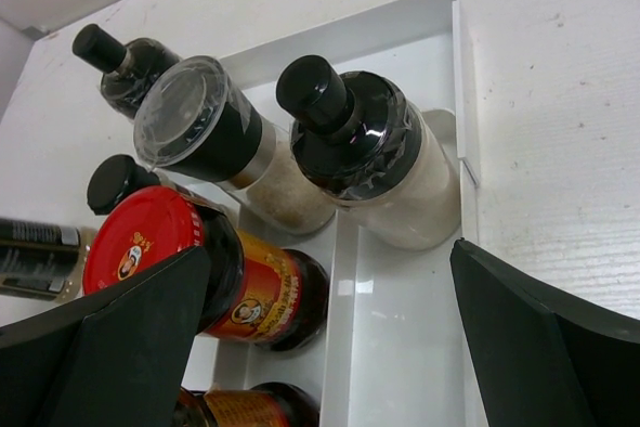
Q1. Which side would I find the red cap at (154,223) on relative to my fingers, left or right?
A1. left

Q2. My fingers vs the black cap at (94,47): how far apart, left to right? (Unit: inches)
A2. left by 6.1 in

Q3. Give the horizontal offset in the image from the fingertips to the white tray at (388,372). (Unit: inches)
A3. right by 1.2 in

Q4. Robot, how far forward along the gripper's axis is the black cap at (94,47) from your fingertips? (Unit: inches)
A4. 6.8 in

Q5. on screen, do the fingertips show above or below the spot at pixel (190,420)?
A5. above

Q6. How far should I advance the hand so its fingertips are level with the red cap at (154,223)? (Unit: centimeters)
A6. 2.9 cm

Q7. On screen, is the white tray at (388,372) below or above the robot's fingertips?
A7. below

